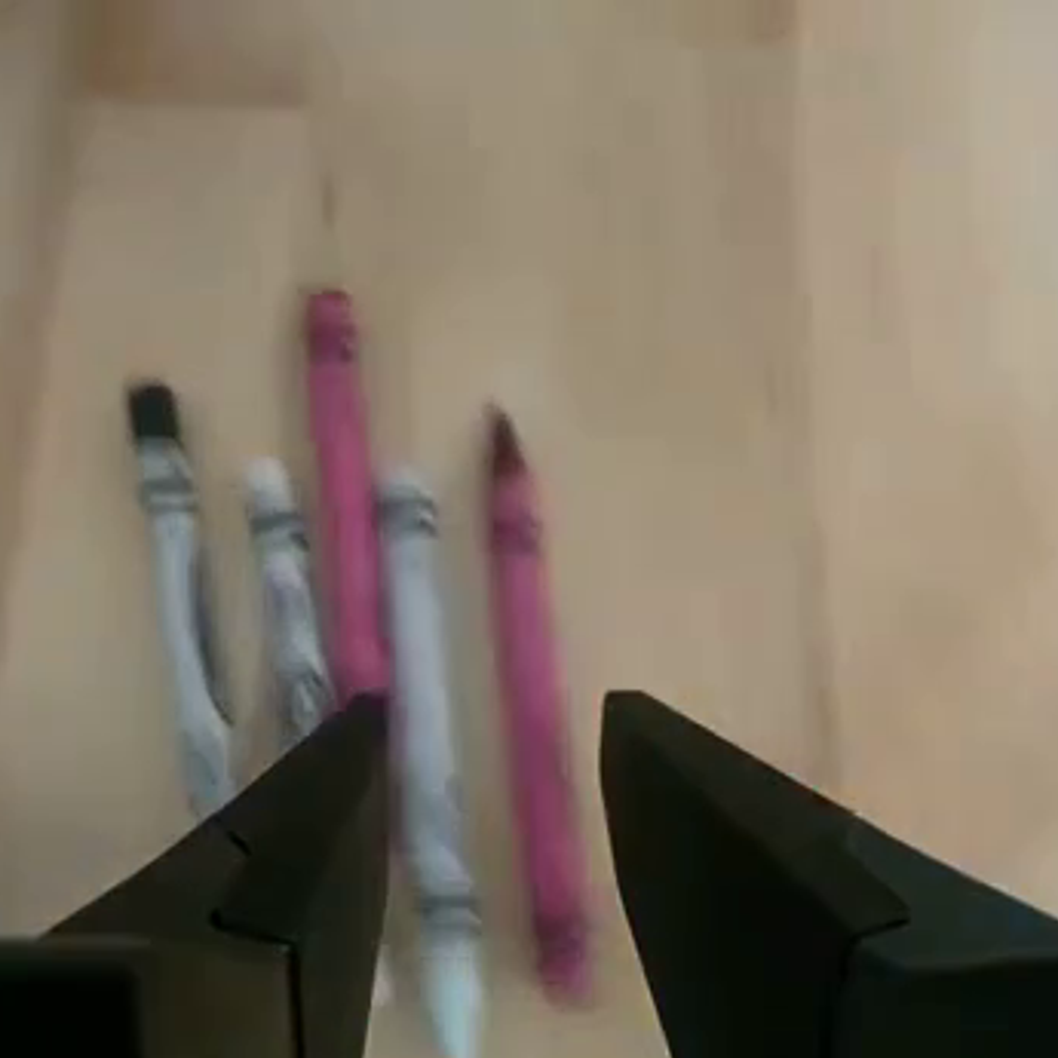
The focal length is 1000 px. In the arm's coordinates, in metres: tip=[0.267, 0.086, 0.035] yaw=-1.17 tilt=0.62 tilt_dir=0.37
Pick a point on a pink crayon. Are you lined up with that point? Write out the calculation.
Pink crayon: pixel (519, 584)
Going straight down, the gripper lands at: (474, 754)
Gap right in the picture: about 0.007 m
Gap up in the picture: about 0.025 m
Picture right, in the arm's axes = (cos(yaw), sin(yaw)) = (cos(-1.17), sin(-1.17)) = (0.390, -0.921)
Picture up, in the arm's axes = (-sin(yaw), cos(yaw)) = (0.921, 0.390)
Move = gap right * picture right + gap up * picture up = 0.007 * (0.390, -0.921) + 0.025 * (0.921, 0.390) = (0.026, 0.003) m
Target = tip + move = (0.267, 0.086) + (0.026, 0.003) = (0.293, 0.089) m
Length of the move = sqrt(0.026^2 + 0.003^2) = 0.026 m
Lined up (within 0.02 m)? 0.026 >= 0.02, so no
